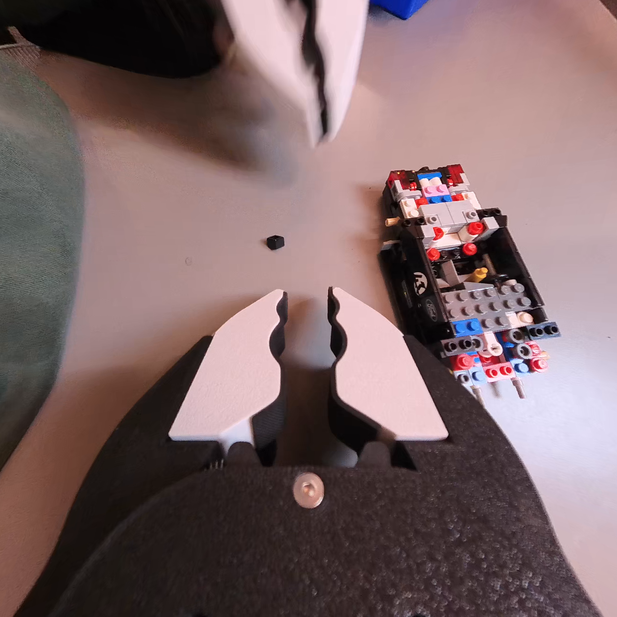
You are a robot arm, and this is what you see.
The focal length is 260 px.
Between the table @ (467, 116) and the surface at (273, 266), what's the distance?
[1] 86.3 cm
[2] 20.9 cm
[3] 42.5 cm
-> [2]
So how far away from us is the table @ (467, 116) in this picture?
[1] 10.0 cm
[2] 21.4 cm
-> [2]
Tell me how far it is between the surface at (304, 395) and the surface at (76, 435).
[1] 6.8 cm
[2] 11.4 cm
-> [2]
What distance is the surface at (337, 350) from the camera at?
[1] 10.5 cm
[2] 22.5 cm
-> [1]
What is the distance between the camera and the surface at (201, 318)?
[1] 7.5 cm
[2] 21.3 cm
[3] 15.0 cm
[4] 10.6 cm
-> [3]
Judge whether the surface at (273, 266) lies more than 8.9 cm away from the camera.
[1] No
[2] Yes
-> [2]
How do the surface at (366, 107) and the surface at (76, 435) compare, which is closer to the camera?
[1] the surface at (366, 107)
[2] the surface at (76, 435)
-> [2]
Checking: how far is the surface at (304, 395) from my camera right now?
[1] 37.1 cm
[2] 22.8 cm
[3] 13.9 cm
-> [3]
